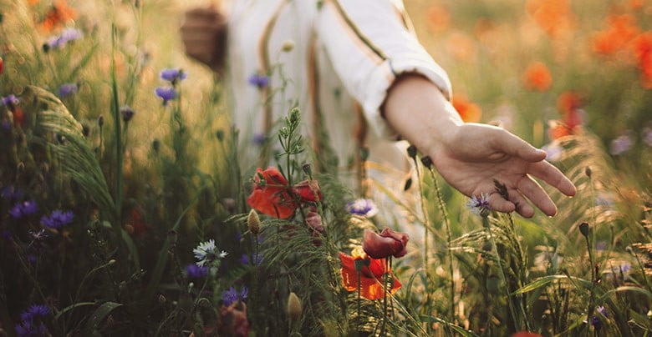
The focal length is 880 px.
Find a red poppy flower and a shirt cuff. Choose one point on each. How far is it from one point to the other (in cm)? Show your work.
Red poppy flower: pixel (365, 274), depth ≈ 97.6 cm
Shirt cuff: pixel (387, 82), depth ≈ 113.1 cm
Difference in the image plane ≈ 23.2 cm
Depth difference = 113.1 - 97.6 = 15.5 cm
Distance = √(difference in the image plane² + depth difference²) = √(23.2² + 15.5²) = 27.9 cm
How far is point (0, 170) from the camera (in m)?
1.259
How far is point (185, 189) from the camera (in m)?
1.312
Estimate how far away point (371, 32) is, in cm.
121.9
